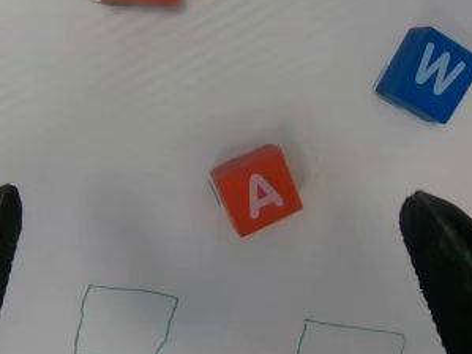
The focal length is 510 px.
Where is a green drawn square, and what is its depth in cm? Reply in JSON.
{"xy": [153, 323], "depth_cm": 24.1}
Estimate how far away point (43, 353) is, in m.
0.24
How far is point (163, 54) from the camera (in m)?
0.21
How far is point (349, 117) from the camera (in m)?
0.22
